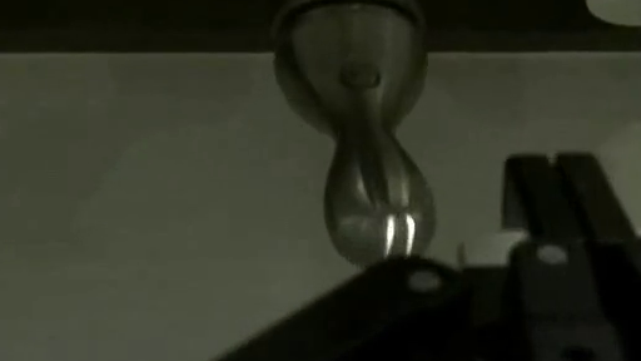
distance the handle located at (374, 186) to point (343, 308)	6 inches
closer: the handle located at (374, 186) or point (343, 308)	point (343, 308)
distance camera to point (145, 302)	15 inches
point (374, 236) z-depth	10 inches
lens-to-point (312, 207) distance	15 inches
